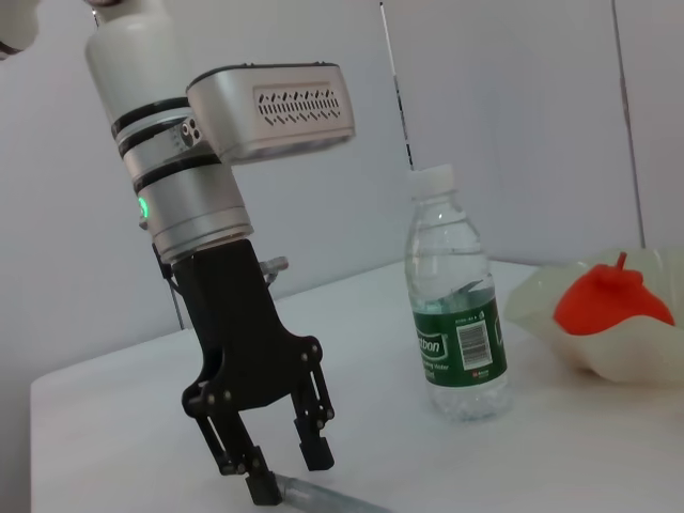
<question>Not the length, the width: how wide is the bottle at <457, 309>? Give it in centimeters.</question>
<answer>5.8 centimeters</answer>
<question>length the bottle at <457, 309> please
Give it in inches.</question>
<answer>6.8 inches</answer>
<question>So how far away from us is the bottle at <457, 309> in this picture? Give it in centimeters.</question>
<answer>43.3 centimeters</answer>
